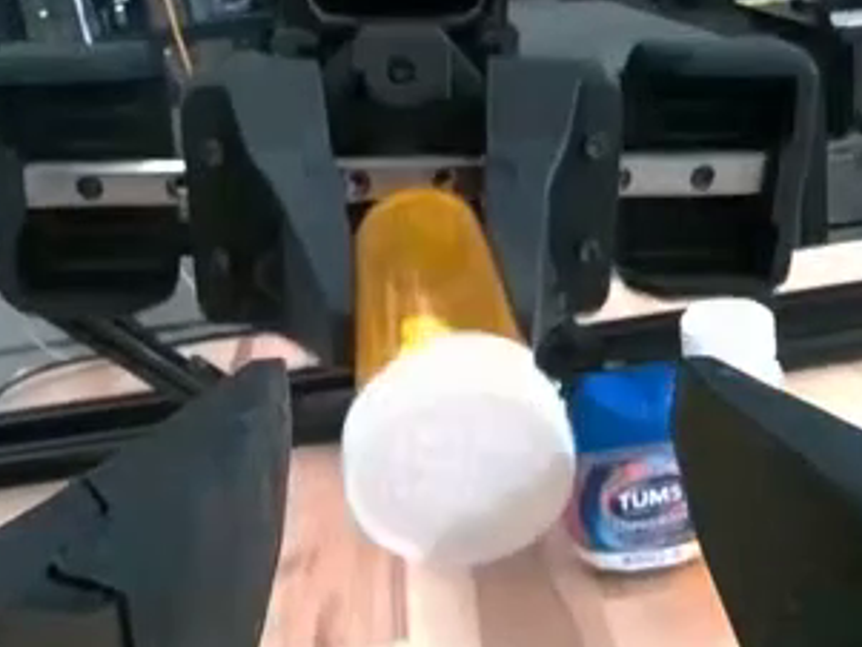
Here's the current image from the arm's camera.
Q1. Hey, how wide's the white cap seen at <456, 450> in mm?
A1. 27 mm

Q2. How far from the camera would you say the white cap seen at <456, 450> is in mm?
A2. 106 mm

